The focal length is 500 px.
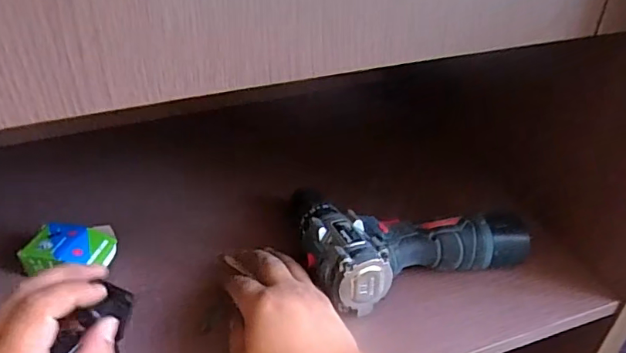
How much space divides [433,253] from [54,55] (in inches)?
13.96

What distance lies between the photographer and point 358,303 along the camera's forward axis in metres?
0.43

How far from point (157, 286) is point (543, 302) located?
0.36 m

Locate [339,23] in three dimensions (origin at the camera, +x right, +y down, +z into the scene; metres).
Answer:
(0.030, -0.174, 0.573)

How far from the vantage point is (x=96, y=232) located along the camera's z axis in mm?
500

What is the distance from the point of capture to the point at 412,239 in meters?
0.47

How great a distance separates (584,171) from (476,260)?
14.5 centimetres

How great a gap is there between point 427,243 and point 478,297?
2.80 inches

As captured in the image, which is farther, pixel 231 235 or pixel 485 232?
pixel 231 235

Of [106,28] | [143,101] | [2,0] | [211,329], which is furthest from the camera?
[211,329]

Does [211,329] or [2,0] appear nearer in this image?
[2,0]

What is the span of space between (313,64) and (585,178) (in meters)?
0.34

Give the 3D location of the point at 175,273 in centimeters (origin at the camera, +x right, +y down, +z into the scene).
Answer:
(-13.5, 9.6, 49.4)

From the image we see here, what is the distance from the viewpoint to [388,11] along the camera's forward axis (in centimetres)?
55.8

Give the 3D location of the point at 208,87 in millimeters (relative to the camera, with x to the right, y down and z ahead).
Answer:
(-61, -52, 293)

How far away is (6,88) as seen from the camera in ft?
0.83

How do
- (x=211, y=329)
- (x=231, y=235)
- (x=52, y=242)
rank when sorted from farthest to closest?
(x=231, y=235) → (x=52, y=242) → (x=211, y=329)

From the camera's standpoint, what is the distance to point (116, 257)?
51.3cm

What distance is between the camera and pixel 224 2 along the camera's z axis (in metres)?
0.27

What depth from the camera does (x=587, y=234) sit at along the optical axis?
50.1 centimetres

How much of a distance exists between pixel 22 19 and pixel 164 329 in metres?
0.29

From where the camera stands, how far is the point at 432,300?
1.532ft

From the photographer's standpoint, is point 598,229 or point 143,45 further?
point 598,229
